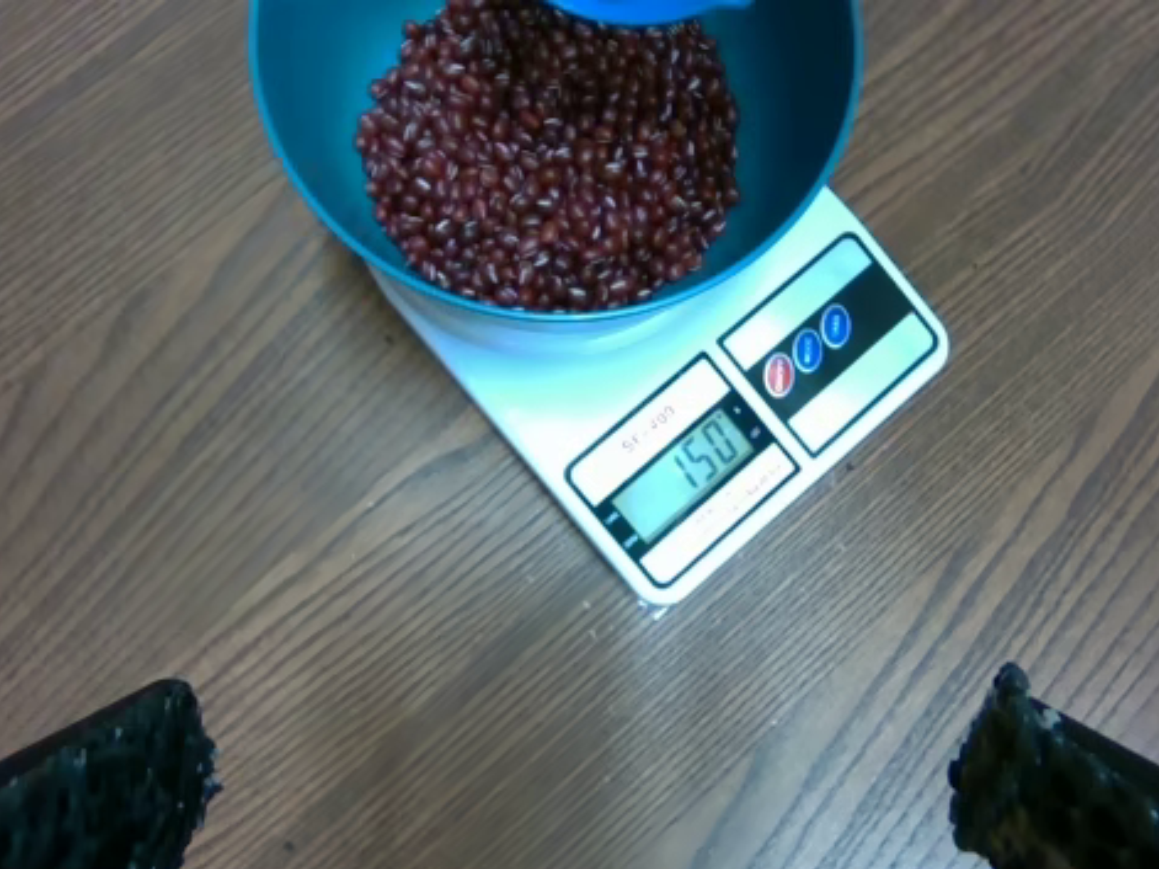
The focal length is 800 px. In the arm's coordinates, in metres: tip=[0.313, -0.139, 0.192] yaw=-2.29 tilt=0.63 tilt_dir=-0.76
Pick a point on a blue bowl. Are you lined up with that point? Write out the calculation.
Blue bowl: pixel (321, 40)
Where the gripper would land if lowered vertically: (580, 634)
Gap right in the picture ≈ -0.082 m
Gap up in the picture ≈ 0.180 m
Picture right, in the arm's axes = (cos(yaw), sin(yaw)) = (cos(-2.29), sin(-2.29)) = (-0.659, -0.752)
Picture up, in the arm's axes = (-sin(yaw), cos(yaw)) = (0.752, -0.659)
Move = gap right * picture right + gap up * picture up = -0.082 * (-0.659, -0.752) + 0.180 * (0.752, -0.659) = (0.189, -0.057) m
Target = tip + move = (0.313, -0.139) + (0.189, -0.057) = (0.502, -0.196) m
Distance to move = sqrt(0.189^2 + (-0.057)^2) = 0.197 m
Lined up (within 0.02 m)? 0.197 >= 0.02, so no
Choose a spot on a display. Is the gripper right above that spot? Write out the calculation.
Display: pixel (700, 464)
Where the gripper would land if lowered vertically: (580, 634)
Gap right in the picture ≈ 0.042 m
Gap up in the picture ≈ 0.060 m
Picture right, in the arm's axes = (cos(yaw), sin(yaw)) = (cos(-2.29), sin(-2.29)) = (-0.659, -0.752)
Picture up, in the arm's axes = (-sin(yaw), cos(yaw)) = (0.752, -0.659)
Move = gap right * picture right + gap up * picture up = 0.042 * (-0.659, -0.752) + 0.060 * (0.752, -0.659) = (0.017, -0.071) m
Target = tip + move = (0.313, -0.139) + (0.017, -0.071) = (0.330, -0.210) m
Distance to move = sqrt(0.017^2 + (-0.071)^2) = 0.073 m
Lined up (within 0.02 m)? 0.073 >= 0.02, so no
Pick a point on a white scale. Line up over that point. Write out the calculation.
White scale: pixel (677, 419)
Where the gripper would land if lowered vertically: (580, 634)
Gap right in the picture ≈ 0.033 m
Gap up in the picture ≈ 0.076 m
Picture right, in the arm's axes = (cos(yaw), sin(yaw)) = (cos(-2.29), sin(-2.29)) = (-0.659, -0.752)
Picture up, in the arm's axes = (-sin(yaw), cos(yaw)) = (0.752, -0.659)
Move = gap right * picture right + gap up * picture up = 0.033 * (-0.659, -0.752) + 0.076 * (0.752, -0.659) = (0.035, -0.075) m
Target = tip + move = (0.313, -0.139) + (0.035, -0.075) = (0.348, -0.214) m
Distance to move = sqrt(0.035^2 + (-0.075)^2) = 0.083 m
Lined up before the move (within 0.02 m)? 0.083 >= 0.02, so no
